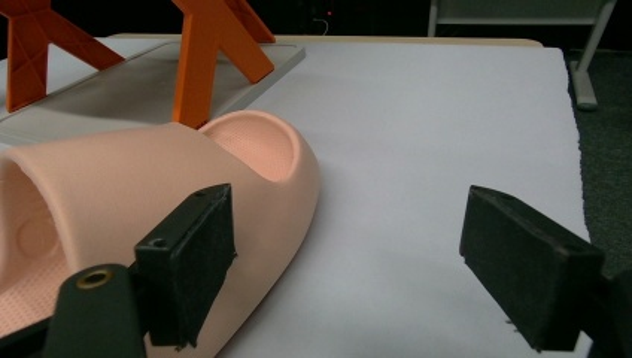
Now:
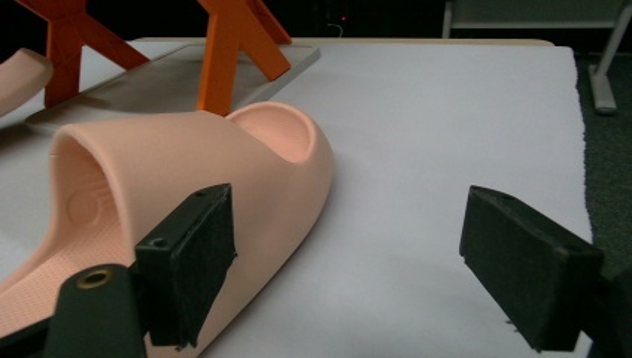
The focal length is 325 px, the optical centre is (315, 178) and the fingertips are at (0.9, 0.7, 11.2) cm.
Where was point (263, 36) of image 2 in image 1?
[243, 36]
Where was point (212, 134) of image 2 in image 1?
[184, 151]
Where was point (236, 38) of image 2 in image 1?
[214, 39]
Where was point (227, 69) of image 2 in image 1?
[205, 73]
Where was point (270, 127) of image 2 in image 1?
[251, 138]
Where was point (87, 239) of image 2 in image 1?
[43, 272]
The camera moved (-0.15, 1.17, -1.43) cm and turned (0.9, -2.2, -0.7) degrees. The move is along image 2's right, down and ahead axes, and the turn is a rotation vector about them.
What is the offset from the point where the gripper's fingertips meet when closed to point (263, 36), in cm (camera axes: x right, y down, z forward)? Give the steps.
Same point in image 1: (243, 36)
Lens distortion: small
Corrected for the turn = (243, 36) rotated by (-0.9, 2.2, 0.7) degrees = (258, 42)
Disparity in y = 42 - 36 = 6 px, too small to triangulate
Depth ≈ 30.1 cm
Right of the camera ≈ -4.9 cm
Down from the camera ≈ -13.3 cm
Offset = (right, down, depth) - fingertips = (-4.9, -13.3, 30.1) - (0.9, 0.7, 11.2) = (-5.8, -14.0, 18.9) cm
Would the fingertips close on that exact spot? no
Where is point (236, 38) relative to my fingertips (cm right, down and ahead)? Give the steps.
Same point in image 1: (214, 39)
Lens distortion: small
Corrected for the turn = (214, 39) rotated by (-0.9, 2.2, 0.7) degrees = (230, 45)
Disparity in y = 45 - 38 = 7 px, too small to triangulate
Depth ≈ 27.0 cm
Right of the camera ≈ -6.6 cm
Down from the camera ≈ -11.8 cm
Offset = (right, down, depth) - fingertips = (-6.6, -11.8, 27.0) - (0.9, 0.7, 11.2) = (-7.5, -12.5, 15.8) cm
Would the fingertips close on that exact spot? no
